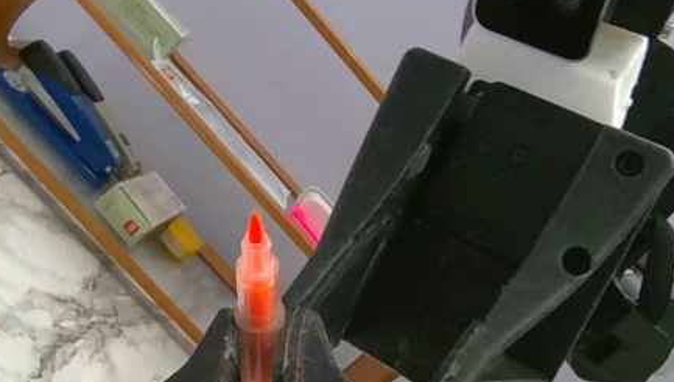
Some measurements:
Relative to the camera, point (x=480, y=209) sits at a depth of 22.0 cm.
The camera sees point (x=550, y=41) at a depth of 22.4 cm.
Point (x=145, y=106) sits 79.6 cm from the camera.
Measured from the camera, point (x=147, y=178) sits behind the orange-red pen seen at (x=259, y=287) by 58.0 cm.
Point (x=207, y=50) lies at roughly 82.3 cm from the camera.
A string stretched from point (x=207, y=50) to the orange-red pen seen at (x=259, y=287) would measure 74.2 cm.
